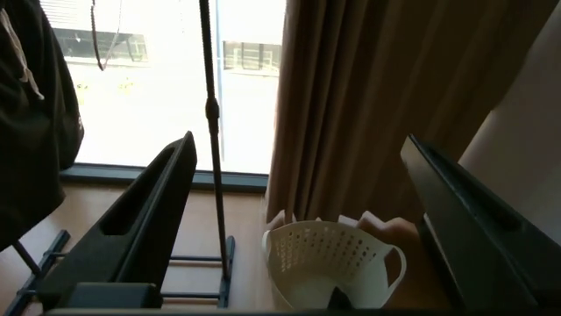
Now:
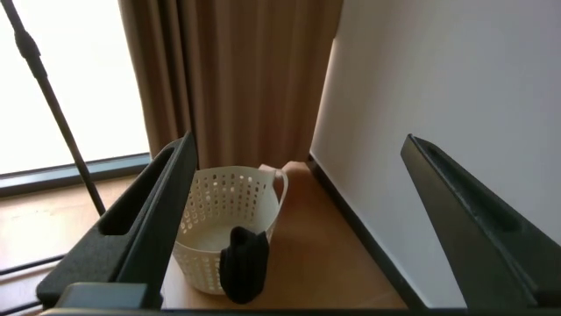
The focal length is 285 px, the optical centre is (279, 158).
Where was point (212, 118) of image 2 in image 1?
[336, 167]
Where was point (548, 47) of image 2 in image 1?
out of view
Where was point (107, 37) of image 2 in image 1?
[263, 71]
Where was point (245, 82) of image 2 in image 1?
[380, 141]
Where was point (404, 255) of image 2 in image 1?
out of view
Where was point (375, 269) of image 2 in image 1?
out of view
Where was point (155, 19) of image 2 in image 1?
[318, 76]
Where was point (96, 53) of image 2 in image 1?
[249, 82]
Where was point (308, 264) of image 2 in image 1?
out of view
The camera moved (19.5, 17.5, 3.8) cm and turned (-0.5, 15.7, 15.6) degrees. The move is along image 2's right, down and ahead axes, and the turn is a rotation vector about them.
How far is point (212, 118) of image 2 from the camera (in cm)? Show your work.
In image 1: (336, 167)
Lens distortion: small
Corrected for the turn = (336, 167) rotated by (0.5, -15.7, -15.6) degrees = (258, 160)
Parallax in x = 258 − 212 = 46 px
Pixels from centre = 258 − 279 = -21 px
Depth = (focal length × move right − pixels from centre × move ahead) / parallax = (285 × 19.5 − (-21) × 3.8) / 46 = (5557.5 − (-79.8)) / 46 = 5637.3 / 46 = 122.5 cm
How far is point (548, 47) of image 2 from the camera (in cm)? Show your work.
In image 1: out of view, so can't triangulate
Estimated depth ≈ 55.1 cm
